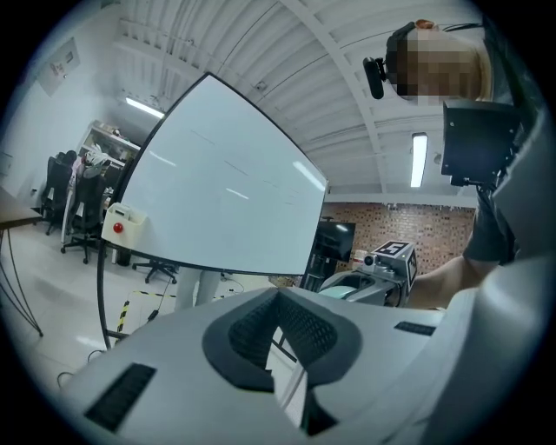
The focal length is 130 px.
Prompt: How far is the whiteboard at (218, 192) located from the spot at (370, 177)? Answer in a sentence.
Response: A straight line from the whiteboard at (218, 192) to the spot at (370, 177) would be 156.4in long.

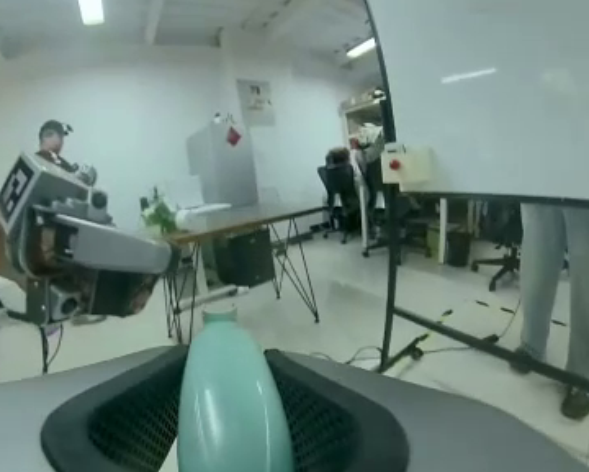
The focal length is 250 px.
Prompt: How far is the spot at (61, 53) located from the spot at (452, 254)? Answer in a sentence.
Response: A straight line from the spot at (61, 53) to the spot at (452, 254) would be 216.6in long.

